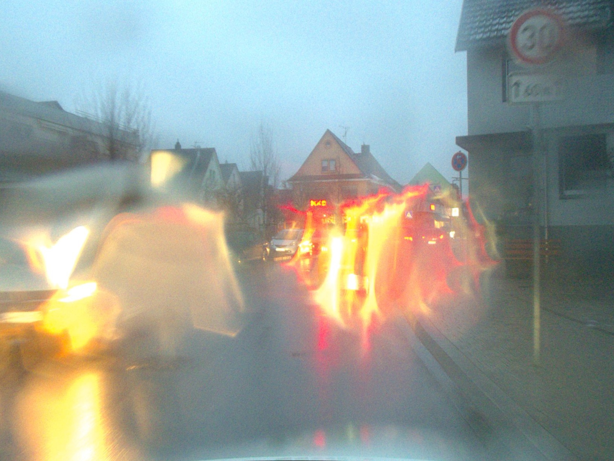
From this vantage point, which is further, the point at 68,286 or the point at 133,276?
the point at 133,276

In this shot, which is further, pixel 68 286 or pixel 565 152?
pixel 565 152

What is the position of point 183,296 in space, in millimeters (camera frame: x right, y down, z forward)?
(-2338, 1195, 11661)

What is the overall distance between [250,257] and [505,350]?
20524mm

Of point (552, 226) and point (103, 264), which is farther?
point (552, 226)

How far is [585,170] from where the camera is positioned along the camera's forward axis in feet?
54.9

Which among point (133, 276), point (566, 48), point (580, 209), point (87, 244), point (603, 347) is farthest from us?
point (580, 209)

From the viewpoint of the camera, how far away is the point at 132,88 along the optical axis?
61.8 ft

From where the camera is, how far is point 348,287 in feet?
57.6

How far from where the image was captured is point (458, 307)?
12004 millimetres

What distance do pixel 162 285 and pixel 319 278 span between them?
7.93 m

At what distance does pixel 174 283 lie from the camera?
11031 millimetres

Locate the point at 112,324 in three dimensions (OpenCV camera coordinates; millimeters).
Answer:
(-2661, 1216, 8405)

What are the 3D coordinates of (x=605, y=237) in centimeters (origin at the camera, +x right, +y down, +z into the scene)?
(779, 18, 1635)

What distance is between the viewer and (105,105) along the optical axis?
61.3 ft

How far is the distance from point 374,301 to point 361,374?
10831 millimetres

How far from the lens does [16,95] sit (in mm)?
41566

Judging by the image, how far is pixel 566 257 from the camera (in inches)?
649

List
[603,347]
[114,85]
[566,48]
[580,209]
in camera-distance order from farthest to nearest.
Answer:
[114,85] > [580,209] > [603,347] > [566,48]

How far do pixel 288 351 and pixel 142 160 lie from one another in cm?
1212

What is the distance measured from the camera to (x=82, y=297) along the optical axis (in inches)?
318

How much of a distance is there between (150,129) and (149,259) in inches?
390

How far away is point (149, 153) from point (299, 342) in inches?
482
